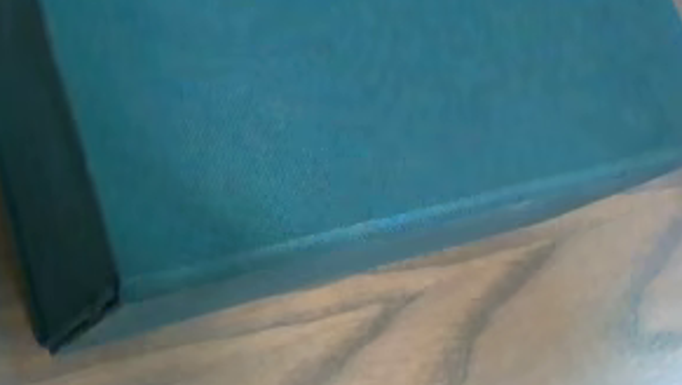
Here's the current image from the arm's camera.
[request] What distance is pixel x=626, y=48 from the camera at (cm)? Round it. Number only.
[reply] 25
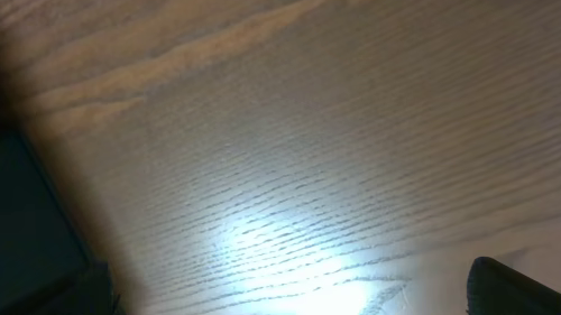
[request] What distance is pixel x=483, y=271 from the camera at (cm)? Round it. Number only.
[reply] 9
